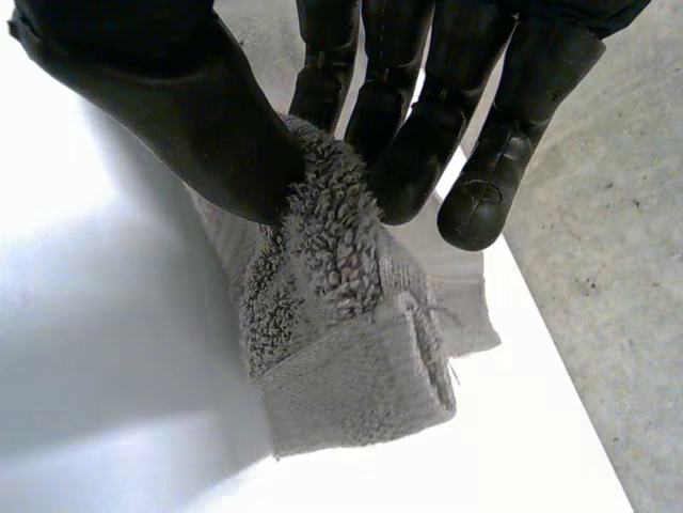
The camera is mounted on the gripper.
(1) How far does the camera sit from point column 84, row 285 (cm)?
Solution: ~14.6 cm.
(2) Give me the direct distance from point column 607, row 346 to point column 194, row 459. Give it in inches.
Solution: ~22.3 in.
